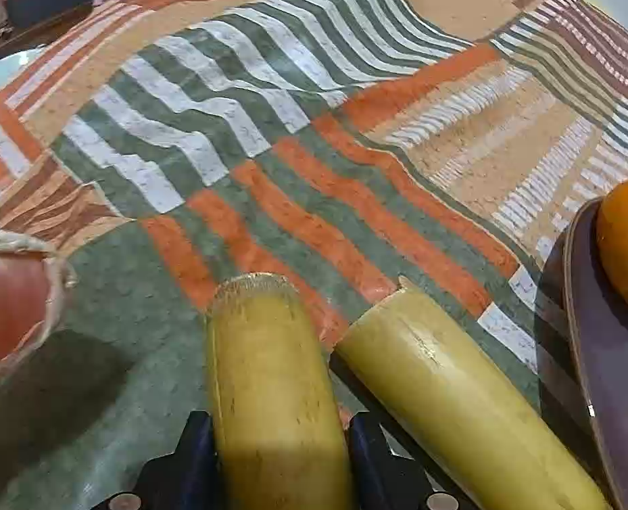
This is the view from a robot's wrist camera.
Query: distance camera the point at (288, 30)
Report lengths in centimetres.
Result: The camera is 22.5 centimetres from the point at (288, 30).
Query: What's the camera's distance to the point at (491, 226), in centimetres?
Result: Roughly 17.2 centimetres from the viewpoint.
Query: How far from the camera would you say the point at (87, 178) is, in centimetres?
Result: Estimated at 19.0 centimetres.
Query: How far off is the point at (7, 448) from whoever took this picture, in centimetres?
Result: Looks like 9.4 centimetres.
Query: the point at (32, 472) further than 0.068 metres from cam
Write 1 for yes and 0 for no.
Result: 1
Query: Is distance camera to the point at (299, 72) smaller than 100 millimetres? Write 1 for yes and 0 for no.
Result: 0
